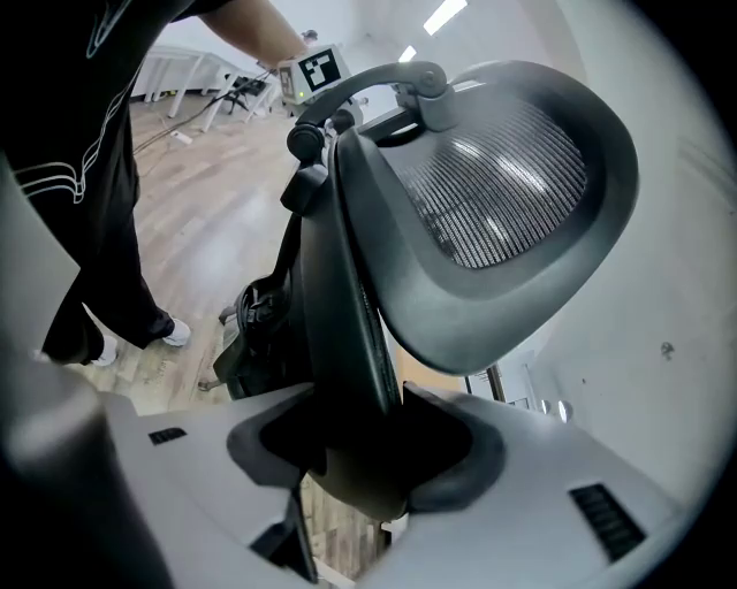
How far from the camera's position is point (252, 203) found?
4.023ft

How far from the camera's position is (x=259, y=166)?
4.767 feet

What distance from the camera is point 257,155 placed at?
4.847 ft

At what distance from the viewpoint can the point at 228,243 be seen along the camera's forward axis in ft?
3.095

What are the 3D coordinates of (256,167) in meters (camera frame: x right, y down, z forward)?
(-1.191, -1.354, 1.408)

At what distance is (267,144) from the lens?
1722 millimetres

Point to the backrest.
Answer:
(335, 288)

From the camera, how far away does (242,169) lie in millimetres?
1241

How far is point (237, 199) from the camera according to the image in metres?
1.107

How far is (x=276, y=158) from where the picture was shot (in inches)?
69.60

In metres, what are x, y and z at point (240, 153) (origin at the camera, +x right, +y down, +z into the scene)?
(-1.354, -1.492, 1.274)
